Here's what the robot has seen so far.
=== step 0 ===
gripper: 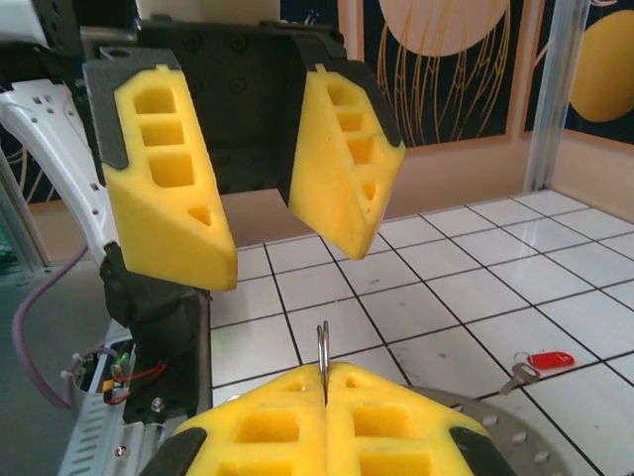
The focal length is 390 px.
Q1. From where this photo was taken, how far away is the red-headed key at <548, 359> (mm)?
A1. 408

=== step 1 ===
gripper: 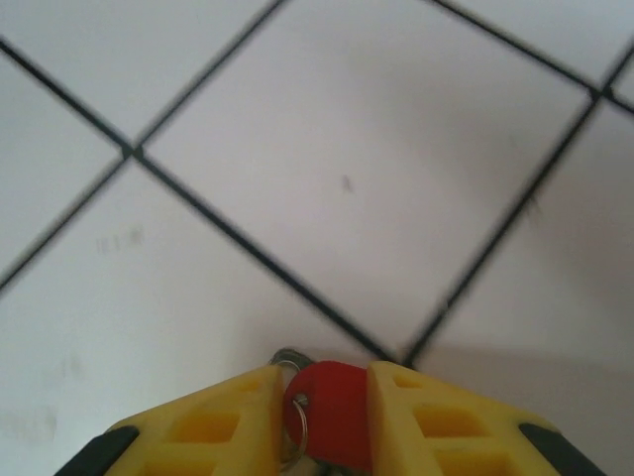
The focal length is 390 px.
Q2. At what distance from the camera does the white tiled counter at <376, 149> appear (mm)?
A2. 114

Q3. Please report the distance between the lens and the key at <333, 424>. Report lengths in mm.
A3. 84

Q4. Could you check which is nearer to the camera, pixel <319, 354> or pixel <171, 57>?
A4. pixel <319, 354>

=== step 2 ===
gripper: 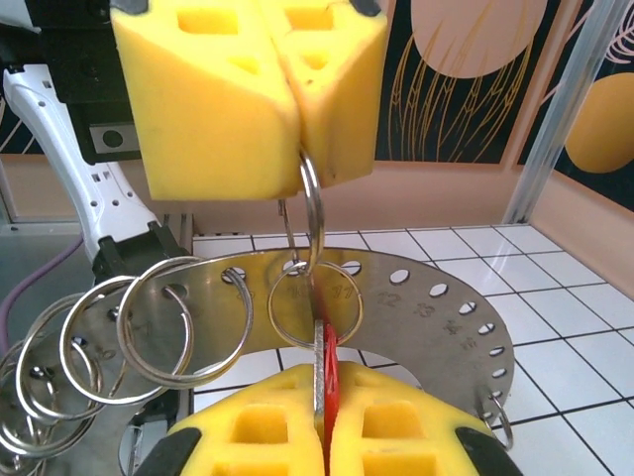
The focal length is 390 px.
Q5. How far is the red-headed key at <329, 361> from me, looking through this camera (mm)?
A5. 79

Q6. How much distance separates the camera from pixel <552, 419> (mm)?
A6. 433

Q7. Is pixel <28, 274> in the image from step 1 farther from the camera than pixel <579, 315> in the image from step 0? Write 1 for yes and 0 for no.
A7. 0

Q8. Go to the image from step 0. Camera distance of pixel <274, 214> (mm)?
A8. 750

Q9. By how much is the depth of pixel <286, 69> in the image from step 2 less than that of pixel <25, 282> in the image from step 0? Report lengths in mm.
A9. 579

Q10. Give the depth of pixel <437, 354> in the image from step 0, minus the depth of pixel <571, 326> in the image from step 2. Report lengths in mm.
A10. -140

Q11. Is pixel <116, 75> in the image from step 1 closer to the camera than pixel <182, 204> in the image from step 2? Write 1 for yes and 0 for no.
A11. 1

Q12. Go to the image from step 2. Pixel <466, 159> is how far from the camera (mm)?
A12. 804

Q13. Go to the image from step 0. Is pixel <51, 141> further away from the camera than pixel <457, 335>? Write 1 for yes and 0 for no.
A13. 0

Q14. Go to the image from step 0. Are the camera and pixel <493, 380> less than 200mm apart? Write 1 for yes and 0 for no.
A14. 0

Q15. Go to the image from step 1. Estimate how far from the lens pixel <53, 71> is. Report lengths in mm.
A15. 127

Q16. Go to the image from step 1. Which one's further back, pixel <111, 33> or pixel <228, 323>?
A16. pixel <111, 33>

